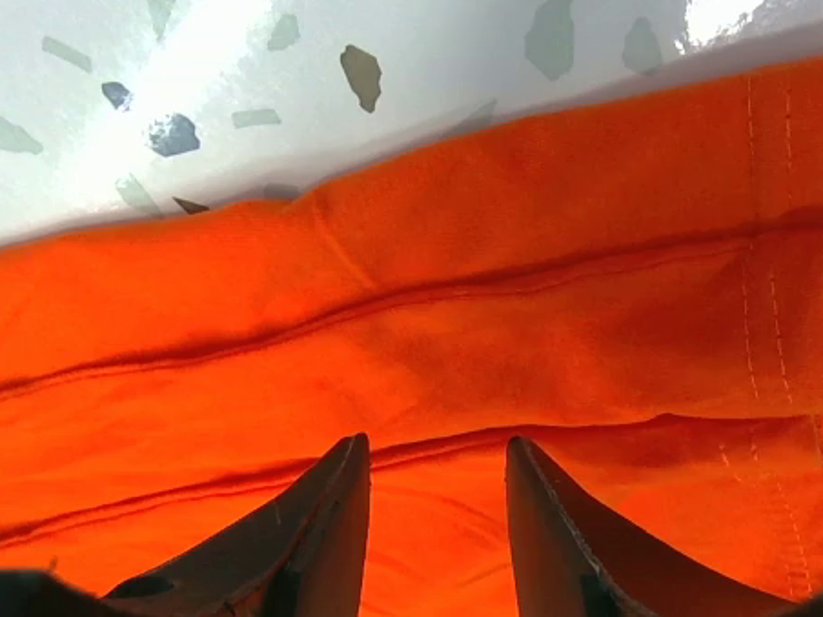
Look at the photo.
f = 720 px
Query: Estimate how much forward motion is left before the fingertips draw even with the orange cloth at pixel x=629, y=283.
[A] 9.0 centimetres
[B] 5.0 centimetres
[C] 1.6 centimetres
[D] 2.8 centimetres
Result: D
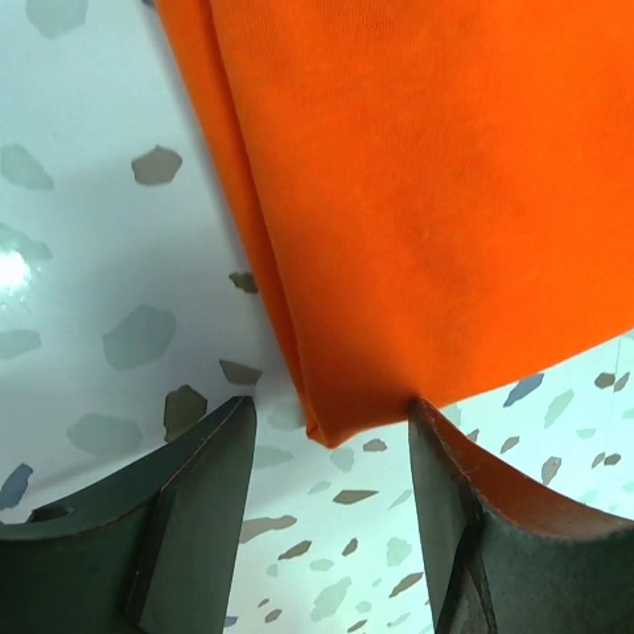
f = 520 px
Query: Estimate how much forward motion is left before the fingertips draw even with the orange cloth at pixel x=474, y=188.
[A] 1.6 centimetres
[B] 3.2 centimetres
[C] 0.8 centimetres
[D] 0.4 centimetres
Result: B
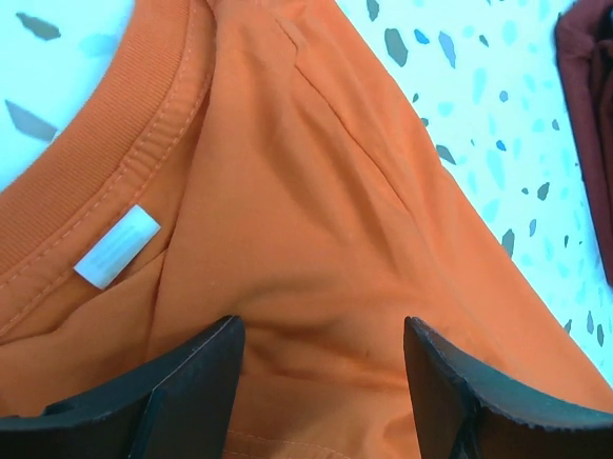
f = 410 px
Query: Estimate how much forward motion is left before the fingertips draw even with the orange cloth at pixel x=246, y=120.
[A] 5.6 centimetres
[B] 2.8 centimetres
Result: A
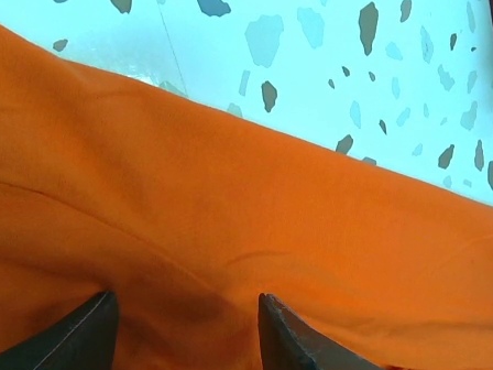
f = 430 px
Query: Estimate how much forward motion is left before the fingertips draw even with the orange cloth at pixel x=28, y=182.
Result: 1.4 centimetres.
